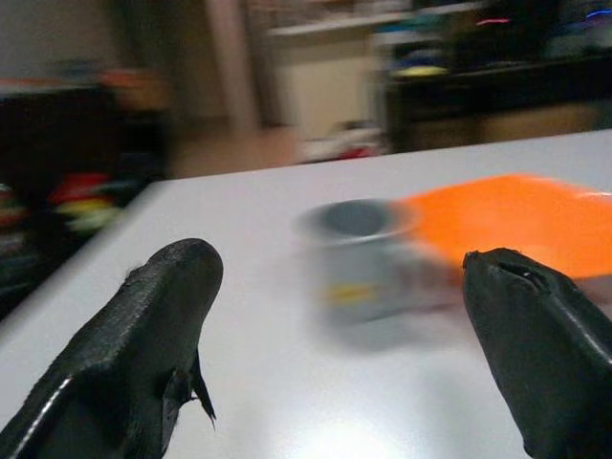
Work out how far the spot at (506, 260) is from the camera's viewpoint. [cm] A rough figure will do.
8 centimetres
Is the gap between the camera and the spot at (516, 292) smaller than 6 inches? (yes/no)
yes
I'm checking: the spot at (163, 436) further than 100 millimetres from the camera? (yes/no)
no
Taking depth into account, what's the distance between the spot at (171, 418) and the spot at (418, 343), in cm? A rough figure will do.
27 centimetres
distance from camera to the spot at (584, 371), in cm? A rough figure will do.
6 centimetres
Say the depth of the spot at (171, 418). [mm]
73 millimetres
